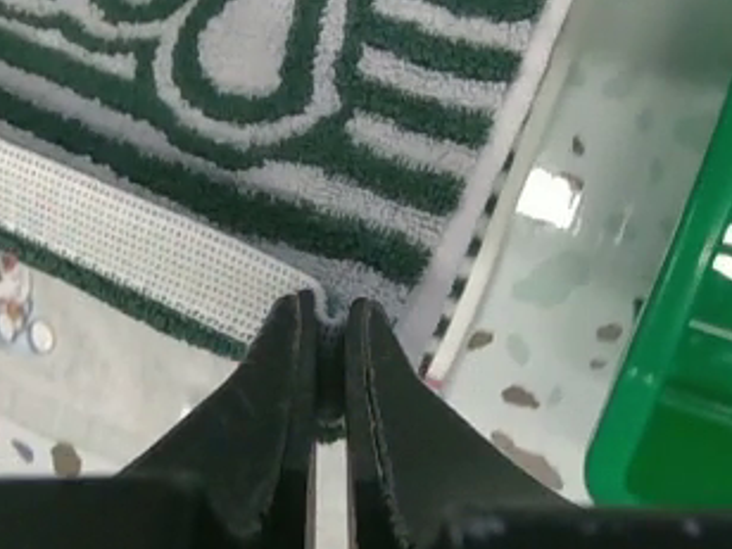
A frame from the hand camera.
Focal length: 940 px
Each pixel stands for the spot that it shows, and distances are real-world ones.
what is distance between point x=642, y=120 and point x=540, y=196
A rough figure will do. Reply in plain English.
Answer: roughly 4 centimetres
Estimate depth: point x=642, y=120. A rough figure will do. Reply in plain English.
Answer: Close to 29 centimetres.
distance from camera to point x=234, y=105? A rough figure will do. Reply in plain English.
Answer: Close to 21 centimetres.
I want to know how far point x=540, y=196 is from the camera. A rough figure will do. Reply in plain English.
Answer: Its depth is about 31 centimetres.
